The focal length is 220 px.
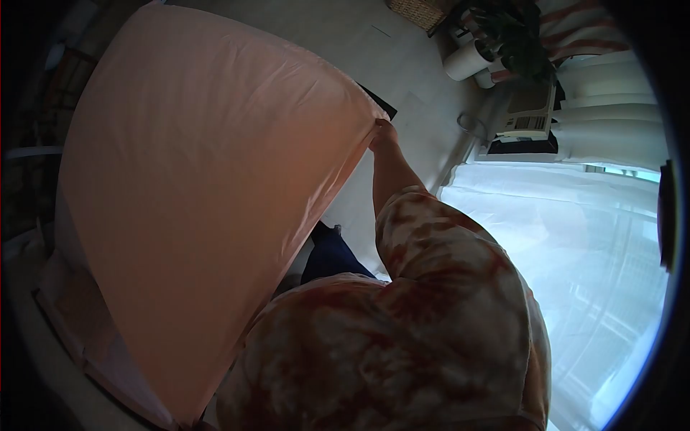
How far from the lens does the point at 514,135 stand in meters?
0.84

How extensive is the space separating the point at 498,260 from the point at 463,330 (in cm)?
7.0

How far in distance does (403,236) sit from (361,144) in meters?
0.34

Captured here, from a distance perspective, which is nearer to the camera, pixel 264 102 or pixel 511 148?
pixel 264 102

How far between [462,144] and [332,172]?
1.16 m

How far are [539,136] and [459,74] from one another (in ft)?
2.20

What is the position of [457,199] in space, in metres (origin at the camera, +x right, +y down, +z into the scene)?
(0.600, -0.083, 0.999)

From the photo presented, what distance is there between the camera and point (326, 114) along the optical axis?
1.883 feet

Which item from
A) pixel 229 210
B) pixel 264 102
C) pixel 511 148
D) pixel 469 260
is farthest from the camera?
pixel 511 148

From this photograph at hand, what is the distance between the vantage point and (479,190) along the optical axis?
89.6 cm

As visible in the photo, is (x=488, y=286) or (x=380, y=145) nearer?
(x=488, y=286)

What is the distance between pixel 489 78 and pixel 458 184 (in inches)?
32.95

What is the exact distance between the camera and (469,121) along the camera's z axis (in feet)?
3.95

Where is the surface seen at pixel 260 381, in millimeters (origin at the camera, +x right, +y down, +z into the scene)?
(-80, 168, 168)

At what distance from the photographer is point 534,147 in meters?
0.75

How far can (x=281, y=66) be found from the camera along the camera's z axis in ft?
1.83

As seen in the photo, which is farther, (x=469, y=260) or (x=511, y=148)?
(x=511, y=148)

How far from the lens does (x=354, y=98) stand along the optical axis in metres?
0.59

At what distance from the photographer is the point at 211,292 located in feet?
1.33

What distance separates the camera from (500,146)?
1.00m

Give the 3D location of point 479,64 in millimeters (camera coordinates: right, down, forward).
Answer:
(880, -947, 917)

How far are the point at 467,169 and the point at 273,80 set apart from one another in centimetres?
107.5

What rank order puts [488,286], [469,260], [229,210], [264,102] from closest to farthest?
1. [488,286]
2. [469,260]
3. [229,210]
4. [264,102]
